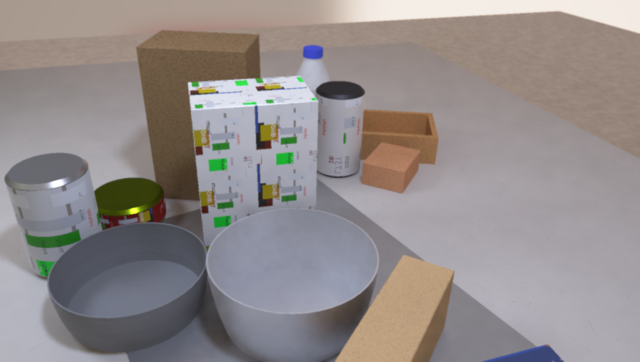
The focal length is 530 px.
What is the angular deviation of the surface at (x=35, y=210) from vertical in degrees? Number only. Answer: 0
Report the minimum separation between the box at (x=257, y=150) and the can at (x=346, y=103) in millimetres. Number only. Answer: 112
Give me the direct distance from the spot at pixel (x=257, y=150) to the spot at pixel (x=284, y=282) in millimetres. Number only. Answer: 139
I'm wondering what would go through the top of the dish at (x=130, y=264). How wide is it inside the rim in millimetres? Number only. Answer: 137
